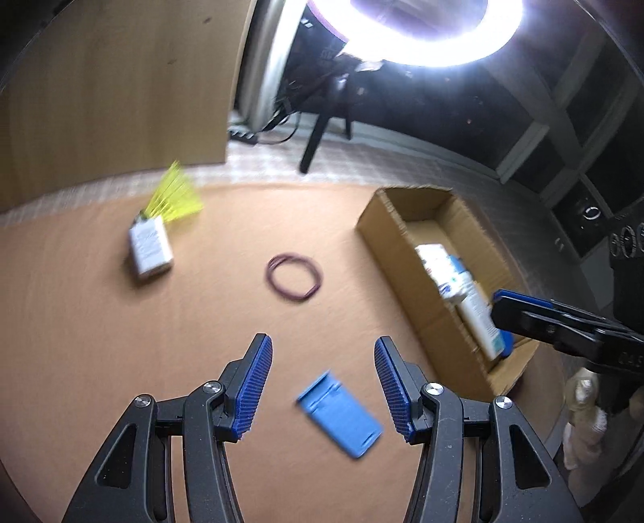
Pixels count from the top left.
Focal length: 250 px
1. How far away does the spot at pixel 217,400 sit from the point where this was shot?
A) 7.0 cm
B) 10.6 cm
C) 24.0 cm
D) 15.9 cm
A
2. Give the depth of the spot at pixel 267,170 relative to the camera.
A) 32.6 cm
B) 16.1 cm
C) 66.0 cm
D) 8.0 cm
A
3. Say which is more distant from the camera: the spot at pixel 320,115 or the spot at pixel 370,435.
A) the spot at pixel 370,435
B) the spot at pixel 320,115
B
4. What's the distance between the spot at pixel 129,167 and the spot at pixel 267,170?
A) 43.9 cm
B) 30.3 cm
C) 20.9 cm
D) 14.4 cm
C
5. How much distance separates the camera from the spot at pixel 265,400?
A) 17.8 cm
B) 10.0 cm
A
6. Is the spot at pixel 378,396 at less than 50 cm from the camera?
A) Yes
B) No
A
